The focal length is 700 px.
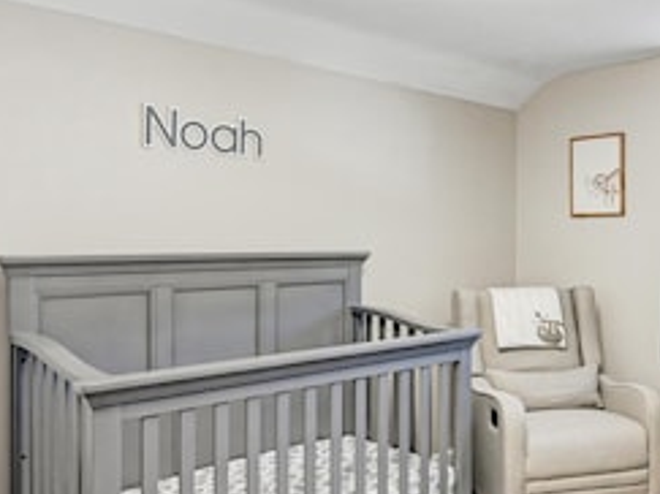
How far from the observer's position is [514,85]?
392 cm

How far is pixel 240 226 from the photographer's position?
3167 mm

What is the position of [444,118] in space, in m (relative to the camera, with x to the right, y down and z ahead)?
(0.65, -0.70, 3.79)

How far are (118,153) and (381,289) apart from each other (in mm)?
1362

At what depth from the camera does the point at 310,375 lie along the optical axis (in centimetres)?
236

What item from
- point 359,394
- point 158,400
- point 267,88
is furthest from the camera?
point 267,88

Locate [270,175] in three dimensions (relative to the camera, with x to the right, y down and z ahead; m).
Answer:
(-0.21, -0.31, 3.24)

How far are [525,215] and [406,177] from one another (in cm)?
89

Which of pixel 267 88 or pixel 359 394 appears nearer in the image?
pixel 359 394

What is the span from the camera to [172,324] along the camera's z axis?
289cm

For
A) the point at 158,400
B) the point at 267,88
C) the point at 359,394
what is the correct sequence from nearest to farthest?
the point at 158,400 → the point at 359,394 → the point at 267,88

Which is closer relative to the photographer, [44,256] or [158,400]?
[158,400]

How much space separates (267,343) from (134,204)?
0.75 meters

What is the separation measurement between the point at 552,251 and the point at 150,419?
2600mm

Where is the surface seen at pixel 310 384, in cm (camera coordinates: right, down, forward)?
(-3, 44, 236)

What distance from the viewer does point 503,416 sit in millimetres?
2836

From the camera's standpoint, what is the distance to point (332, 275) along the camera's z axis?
331cm

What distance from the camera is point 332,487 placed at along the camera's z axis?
93.6 inches

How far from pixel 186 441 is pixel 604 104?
9.39ft

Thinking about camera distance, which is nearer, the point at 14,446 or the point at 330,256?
the point at 14,446

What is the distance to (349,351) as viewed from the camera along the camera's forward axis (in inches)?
94.8

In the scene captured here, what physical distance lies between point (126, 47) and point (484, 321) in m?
1.96

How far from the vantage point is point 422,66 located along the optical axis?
3.56m
